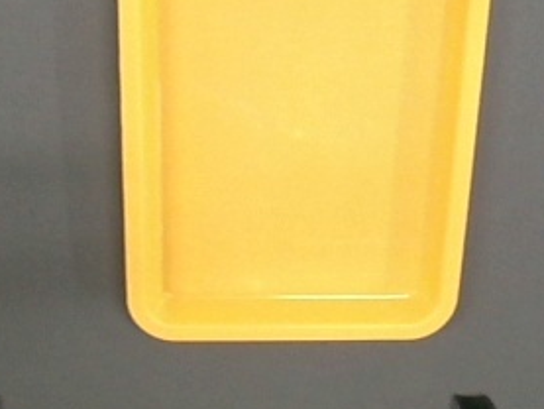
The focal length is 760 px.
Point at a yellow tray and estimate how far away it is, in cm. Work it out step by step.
Pixel: (303, 48)
Edges: (122, 123), (476, 123)
Apparent size = 476 − 122 = 354 px
Real size ≈ 26.5 cm
Distance from the camera = focal length × real size ÷ apparent size = 760 × 26.5 ÷ 354 = 56.9 cm
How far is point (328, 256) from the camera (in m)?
0.63
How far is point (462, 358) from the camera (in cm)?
66.3
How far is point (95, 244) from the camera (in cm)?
61.6
